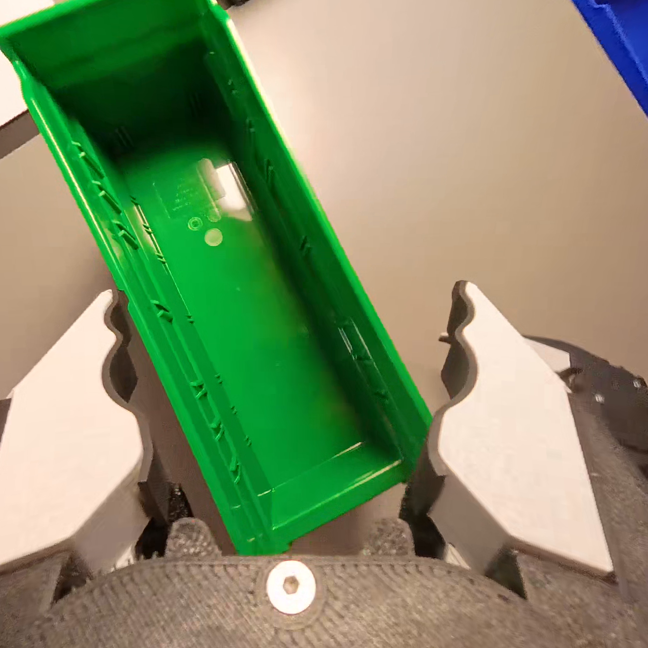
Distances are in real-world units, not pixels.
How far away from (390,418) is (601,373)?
0.725 ft

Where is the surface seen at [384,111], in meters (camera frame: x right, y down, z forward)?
(0.057, -0.211, 0.395)

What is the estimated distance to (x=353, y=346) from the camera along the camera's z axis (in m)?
0.215

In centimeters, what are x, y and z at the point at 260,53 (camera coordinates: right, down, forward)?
(-6.4, -26.0, 37.1)

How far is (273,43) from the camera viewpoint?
0.374 m

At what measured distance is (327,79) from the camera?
0.384 m

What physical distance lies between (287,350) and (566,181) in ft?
1.193

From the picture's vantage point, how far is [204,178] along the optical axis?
0.258 metres

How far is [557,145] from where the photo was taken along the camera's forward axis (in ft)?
1.408

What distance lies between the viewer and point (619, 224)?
1.452 feet

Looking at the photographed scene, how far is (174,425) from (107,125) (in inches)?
9.82

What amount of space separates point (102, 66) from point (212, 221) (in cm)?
9.8

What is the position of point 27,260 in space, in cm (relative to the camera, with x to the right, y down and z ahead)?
(-26.9, -5.8, 33.0)

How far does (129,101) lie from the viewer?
222 millimetres

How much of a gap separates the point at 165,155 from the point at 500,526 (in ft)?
0.905

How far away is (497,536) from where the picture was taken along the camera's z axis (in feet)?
0.206

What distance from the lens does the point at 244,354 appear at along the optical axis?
0.251m
